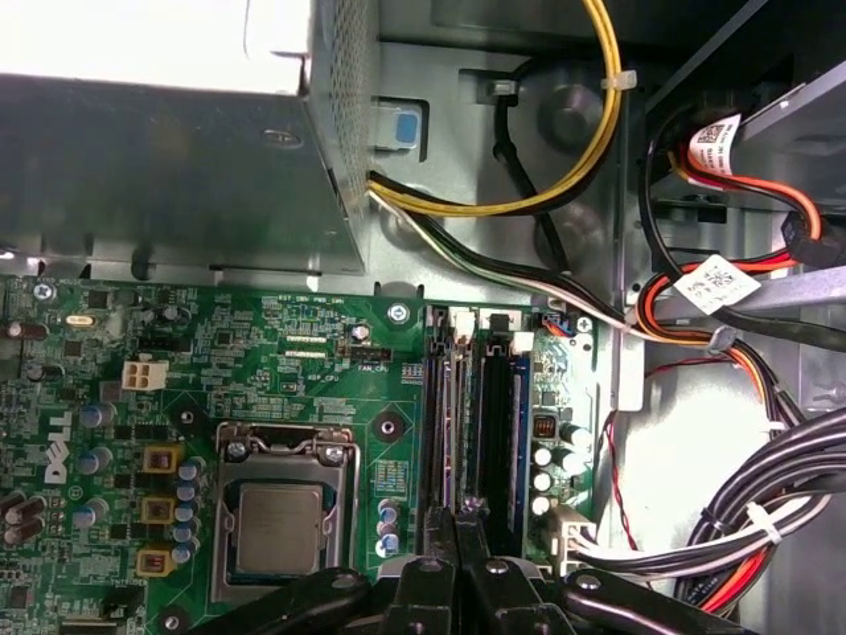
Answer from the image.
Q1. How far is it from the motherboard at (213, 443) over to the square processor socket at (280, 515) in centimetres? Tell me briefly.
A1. Straight line: 3.7 centimetres.

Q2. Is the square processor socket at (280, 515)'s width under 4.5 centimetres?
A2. yes

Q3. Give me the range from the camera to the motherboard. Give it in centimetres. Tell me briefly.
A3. I'd estimate 19.5 centimetres.

